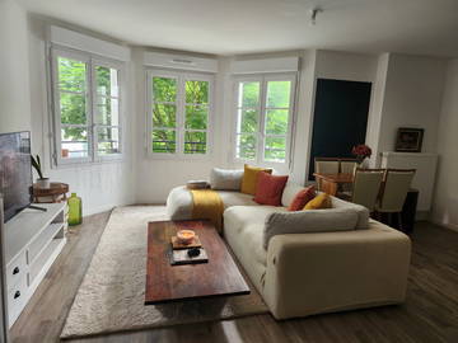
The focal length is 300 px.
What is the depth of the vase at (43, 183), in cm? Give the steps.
Opposite edges: (35, 183), (50, 183)
Actual size ≈ 16.6 cm
Size in pixels = 50 - 35 = 15 px
Distance = focal length · actual size / size in pixels = 300 · 16.6 / 15 = 332.0 cm
